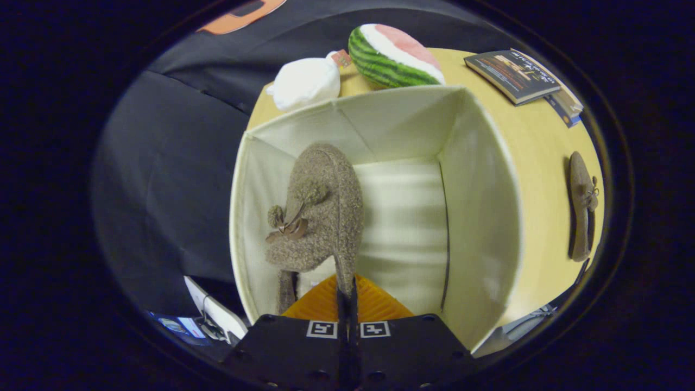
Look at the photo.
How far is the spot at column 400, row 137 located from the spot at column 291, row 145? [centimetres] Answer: 12.0 cm.
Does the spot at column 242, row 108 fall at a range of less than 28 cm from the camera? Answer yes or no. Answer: No.
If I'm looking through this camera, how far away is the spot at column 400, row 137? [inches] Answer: 6.7 in.
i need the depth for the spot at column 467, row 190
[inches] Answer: 5.3 in.
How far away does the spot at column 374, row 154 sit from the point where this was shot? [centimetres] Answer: 22.0 cm.
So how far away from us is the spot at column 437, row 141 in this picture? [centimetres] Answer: 17.5 cm.
